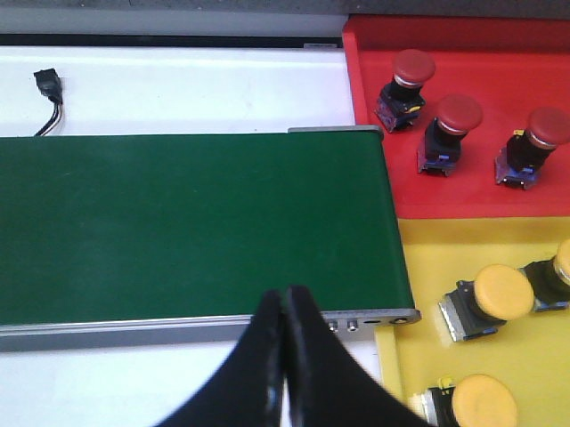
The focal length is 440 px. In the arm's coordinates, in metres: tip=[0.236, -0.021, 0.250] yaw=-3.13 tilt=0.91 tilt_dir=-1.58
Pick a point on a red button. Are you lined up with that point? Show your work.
Red button: pixel (549, 122)
Spot straight below the gripper: (287, 421)
Gap right in the image ≈ 0.214 m
Gap up in the image ≈ 0.207 m
Image right, in the arm's axes = (cos(yaw), sin(yaw)) = (cos(-3.13), sin(-3.13)) = (-1.000, -0.012)
Image up, in the arm's axes = (-sin(yaw), cos(yaw)) = (0.012, -1.000)
Move = gap right × image right + gap up × image up = 0.214 × (-1.000, -0.012) + 0.207 × (0.012, -1.000) = (-0.212, -0.210) m
Goal = tip + move = (0.236, -0.021) + (-0.212, -0.210) = (0.024, -0.231) m
Distance to move = √((-0.212)² + (-0.210)²) = 0.298 m
Lined up (within 0.02 m)? 0.298 ≥ 0.02, so no
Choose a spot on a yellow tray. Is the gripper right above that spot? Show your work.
Yellow tray: pixel (527, 355)
Spot straight below the gripper: (287, 421)
Gap right in the image ≈ 0.188 m
Gap up in the image ≈ 0.044 m
Image right, in the arm's axes = (cos(yaw), sin(yaw)) = (cos(-3.13), sin(-3.13)) = (-1.000, -0.012)
Image up, in the arm's axes = (-sin(yaw), cos(yaw)) = (0.012, -1.000)
Move = gap right × image right + gap up × image up = 0.188 × (-1.000, -0.012) + 0.044 × (0.012, -1.000) = (-0.187, -0.046) m
Goal = tip + move = (0.236, -0.021) + (-0.187, -0.046) = (0.049, -0.067) m
Distance to move = √((-0.187)² + (-0.046)²) = 0.193 m
Lined up (within 0.02 m)? 0.193 ≥ 0.02, so no
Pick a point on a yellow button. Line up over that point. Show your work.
Yellow button: pixel (482, 400)
Spot straight below the gripper: (287, 421)
Gap right in the image ≈ 0.114 m
Gap up in the image ≈ 0.003 m
Image right, in the arm's axes = (cos(yaw), sin(yaw)) = (cos(-3.13), sin(-3.13)) = (-1.000, -0.012)
Image up, in the arm's axes = (-sin(yaw), cos(yaw)) = (0.012, -1.000)
Move = gap right × image right + gap up × image up = 0.114 × (-1.000, -0.012) + 0.003 × (0.012, -1.000) = (-0.114, -0.004) m
Goal = tip + move = (0.236, -0.021) + (-0.114, -0.004) = (0.122, -0.025) m
Distance to move = √((-0.114)² + (-0.004)²) = 0.114 m
Lined up to begin with (within 0.02 m)? 0.114 ≥ 0.02, so no
